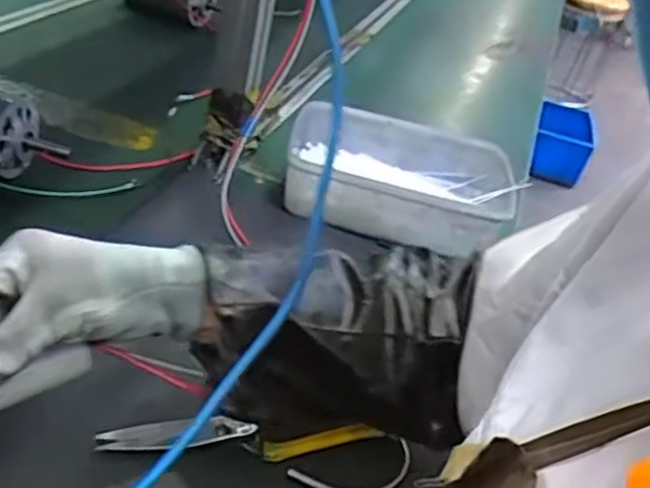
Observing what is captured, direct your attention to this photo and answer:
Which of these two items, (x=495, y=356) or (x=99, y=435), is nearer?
(x=495, y=356)

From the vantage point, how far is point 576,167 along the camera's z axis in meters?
2.500

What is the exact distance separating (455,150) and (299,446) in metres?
0.437

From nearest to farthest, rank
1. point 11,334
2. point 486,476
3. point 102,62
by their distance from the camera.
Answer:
point 486,476 < point 11,334 < point 102,62

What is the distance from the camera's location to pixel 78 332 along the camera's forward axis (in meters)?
0.347

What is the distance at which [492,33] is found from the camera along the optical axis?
95.81 inches

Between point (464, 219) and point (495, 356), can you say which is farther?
point (464, 219)

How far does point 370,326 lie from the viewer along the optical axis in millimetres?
409

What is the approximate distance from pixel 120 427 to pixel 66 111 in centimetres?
48.8

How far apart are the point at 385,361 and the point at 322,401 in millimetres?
44

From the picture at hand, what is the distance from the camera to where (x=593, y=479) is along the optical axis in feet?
0.742

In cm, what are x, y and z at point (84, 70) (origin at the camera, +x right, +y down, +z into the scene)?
(-36.5, -26.4, 97.2)

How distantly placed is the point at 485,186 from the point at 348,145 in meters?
0.155

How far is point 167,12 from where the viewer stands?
107.0 centimetres

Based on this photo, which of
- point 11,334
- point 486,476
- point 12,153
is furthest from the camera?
point 12,153

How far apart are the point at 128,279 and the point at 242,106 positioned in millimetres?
371

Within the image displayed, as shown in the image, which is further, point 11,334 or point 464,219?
point 464,219

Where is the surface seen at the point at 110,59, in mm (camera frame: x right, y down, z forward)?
(-328, -284, 986)

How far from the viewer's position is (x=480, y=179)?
2.539 feet

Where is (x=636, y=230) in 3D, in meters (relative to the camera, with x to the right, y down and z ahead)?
(0.104, -0.005, 0.250)

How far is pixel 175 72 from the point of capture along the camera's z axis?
980 mm

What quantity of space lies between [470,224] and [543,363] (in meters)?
0.399

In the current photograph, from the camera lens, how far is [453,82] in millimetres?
2345
